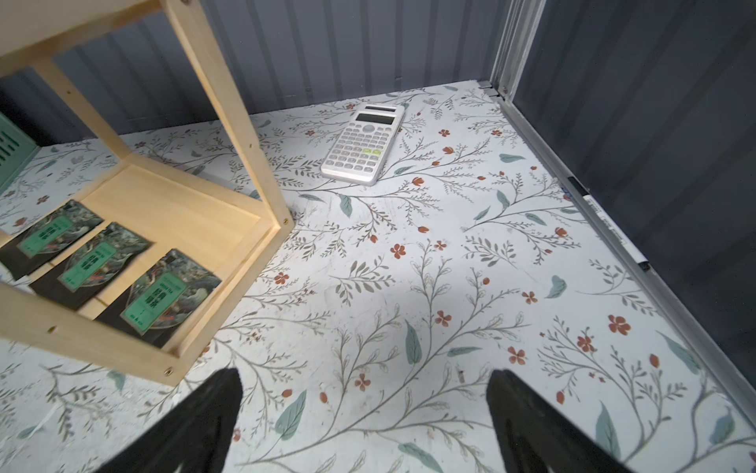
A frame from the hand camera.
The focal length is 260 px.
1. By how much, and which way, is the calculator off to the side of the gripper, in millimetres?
Left by 18 mm.
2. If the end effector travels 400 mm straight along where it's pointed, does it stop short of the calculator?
No.
